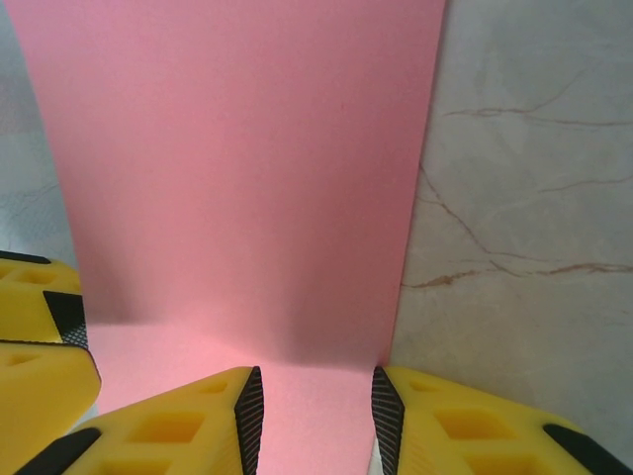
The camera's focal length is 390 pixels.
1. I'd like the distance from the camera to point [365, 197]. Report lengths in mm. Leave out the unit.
76
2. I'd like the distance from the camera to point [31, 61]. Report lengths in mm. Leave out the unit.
118
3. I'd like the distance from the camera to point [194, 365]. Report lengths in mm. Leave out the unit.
128
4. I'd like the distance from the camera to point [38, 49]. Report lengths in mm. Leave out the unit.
114
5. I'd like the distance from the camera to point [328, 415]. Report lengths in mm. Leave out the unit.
104
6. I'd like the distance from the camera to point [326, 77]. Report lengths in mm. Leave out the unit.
70
